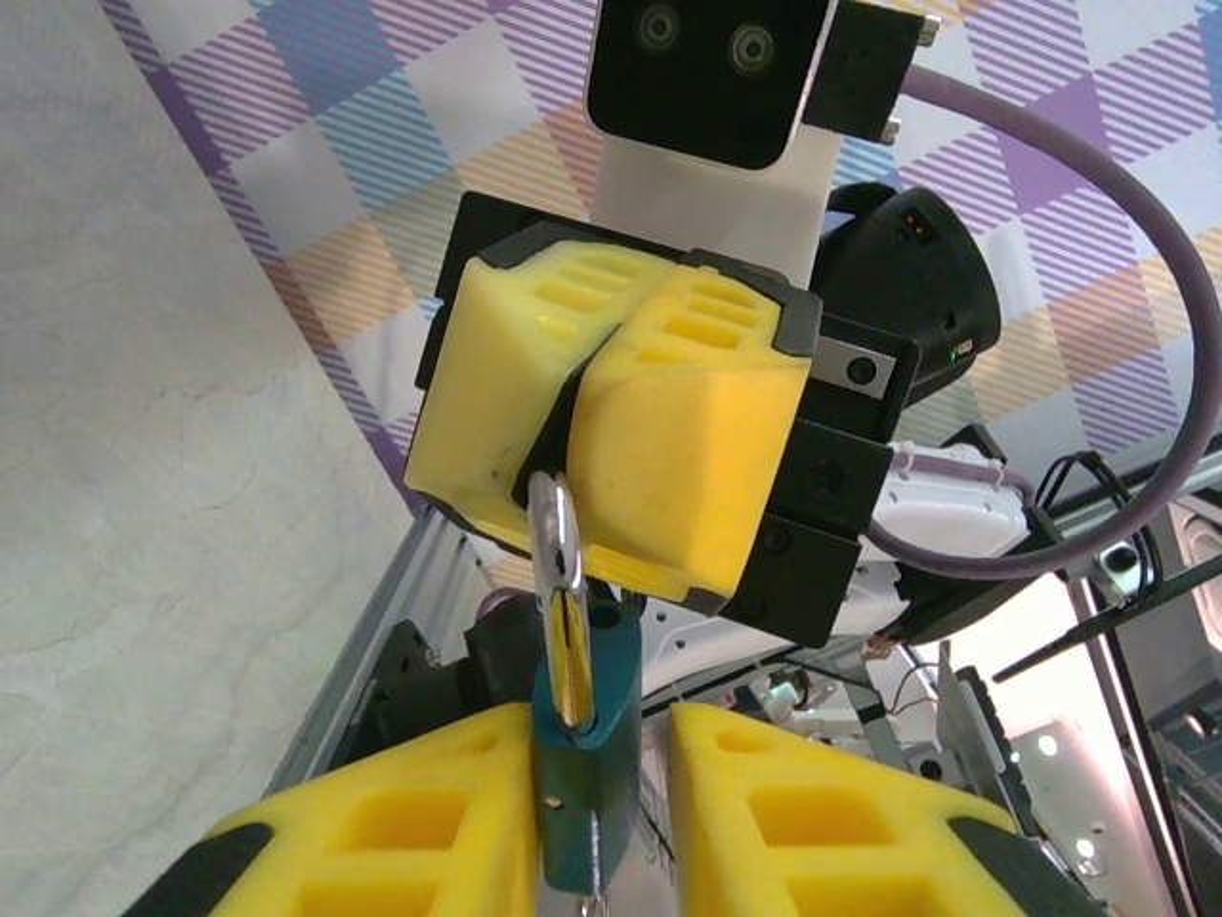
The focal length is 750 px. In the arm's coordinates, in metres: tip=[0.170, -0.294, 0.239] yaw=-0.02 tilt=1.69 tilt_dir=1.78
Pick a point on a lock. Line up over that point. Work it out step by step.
Lock: pixel (583, 765)
Spot straight below the gripper: left of the image
Gap right in the image ~ -0.008 m, ignoring height (the point only appears right of the landing spot because of the viewpoint)
Gap up in the image ~ -0.015 m
Image right, in the arm's axes = (cos(yaw), sin(yaw)) = (cos(-0.02), sin(-0.02)) = (1.000, -0.020)
Image up, in the arm's axes = (-sin(yaw), cos(yaw)) = (0.020, 1.000)
Move = gap right * image right + gap up * image up = -0.008 * (1.000, -0.020) + (-0.015) * (0.020, 1.000) = (-0.008, -0.015) m
New position = tip + move = (0.170, -0.294) + (-0.008, -0.015) = (0.162, -0.309) m
Length of the move = sqrt((-0.008)**2 + (-0.015)**2) = 0.017 m
Lined up to begin with (within 0.02 m)? 0.017 < 0.02, so yes
